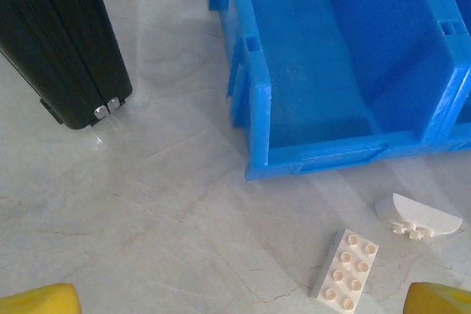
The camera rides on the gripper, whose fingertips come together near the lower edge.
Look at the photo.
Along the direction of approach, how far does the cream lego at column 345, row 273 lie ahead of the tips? 137 millimeters
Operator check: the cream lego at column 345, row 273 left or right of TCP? right
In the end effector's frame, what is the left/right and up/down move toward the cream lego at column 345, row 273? right: 85 millimeters, then down: 115 millimeters
